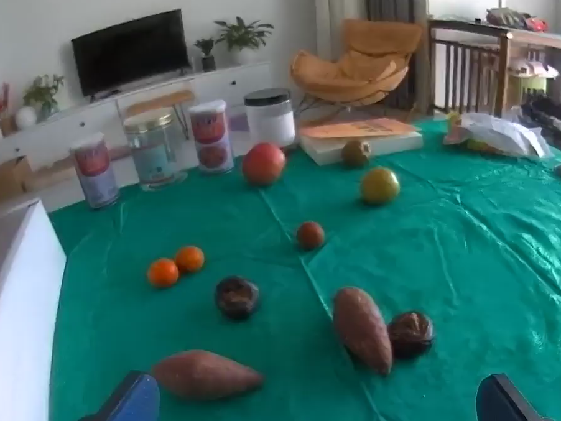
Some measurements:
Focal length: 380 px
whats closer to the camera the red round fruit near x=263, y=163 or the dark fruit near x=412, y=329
the dark fruit
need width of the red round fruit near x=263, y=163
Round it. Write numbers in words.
three inches
